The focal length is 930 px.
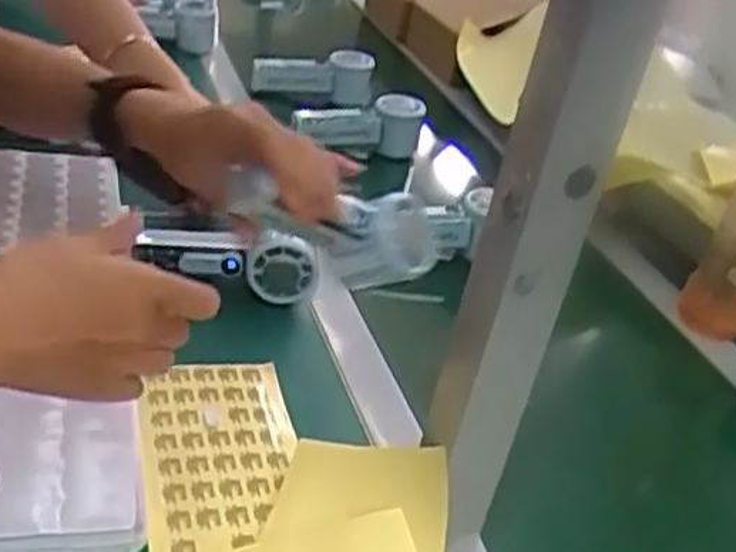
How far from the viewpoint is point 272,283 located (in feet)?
2.525

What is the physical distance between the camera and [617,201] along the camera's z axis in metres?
0.911

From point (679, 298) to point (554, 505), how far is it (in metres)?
0.270

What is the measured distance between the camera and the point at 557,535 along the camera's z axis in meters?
1.008

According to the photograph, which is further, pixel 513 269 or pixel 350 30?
pixel 350 30

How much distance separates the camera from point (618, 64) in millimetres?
413

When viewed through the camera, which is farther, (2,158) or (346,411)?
(2,158)

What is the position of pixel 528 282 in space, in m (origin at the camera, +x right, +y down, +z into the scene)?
(0.081, 0.003, 0.465)

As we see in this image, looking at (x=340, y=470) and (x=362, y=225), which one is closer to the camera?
(x=340, y=470)

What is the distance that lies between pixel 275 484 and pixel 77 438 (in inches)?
4.82

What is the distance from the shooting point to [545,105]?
44.4cm

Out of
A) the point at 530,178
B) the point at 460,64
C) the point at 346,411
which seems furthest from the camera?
the point at 460,64

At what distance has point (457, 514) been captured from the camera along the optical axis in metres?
0.560

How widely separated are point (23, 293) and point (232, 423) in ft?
0.697

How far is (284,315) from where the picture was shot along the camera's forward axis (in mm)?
773

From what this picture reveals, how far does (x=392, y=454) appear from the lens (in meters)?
0.548

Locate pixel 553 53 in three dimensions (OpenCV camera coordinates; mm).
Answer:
(86, -103, 430)

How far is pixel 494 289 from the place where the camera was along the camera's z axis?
47.7cm

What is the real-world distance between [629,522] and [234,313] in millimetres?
487

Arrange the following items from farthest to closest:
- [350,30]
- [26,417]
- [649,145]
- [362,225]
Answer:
1. [350,30]
2. [649,145]
3. [362,225]
4. [26,417]

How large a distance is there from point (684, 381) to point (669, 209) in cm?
17.2

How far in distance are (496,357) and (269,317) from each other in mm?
321

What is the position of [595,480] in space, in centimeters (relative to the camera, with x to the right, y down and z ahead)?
(24.1, 21.6, 98.4)
